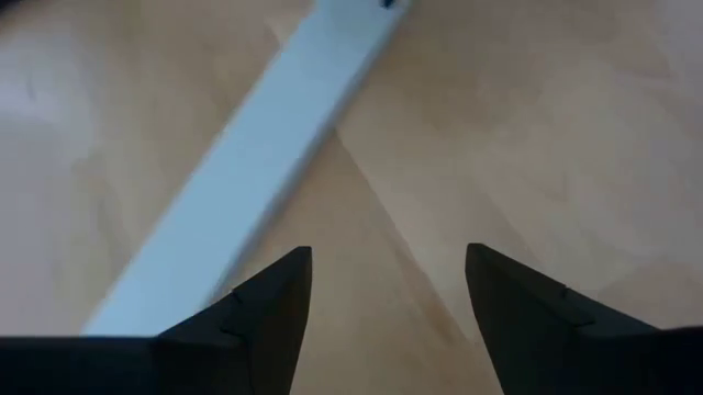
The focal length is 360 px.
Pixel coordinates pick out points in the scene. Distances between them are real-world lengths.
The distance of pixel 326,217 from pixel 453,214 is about 2.3 inches.
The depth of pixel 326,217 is 6.8 inches.
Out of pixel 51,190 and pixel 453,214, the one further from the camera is pixel 51,190.
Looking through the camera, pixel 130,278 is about 7.3 inches away.
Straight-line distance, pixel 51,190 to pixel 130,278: 3.6 inches.
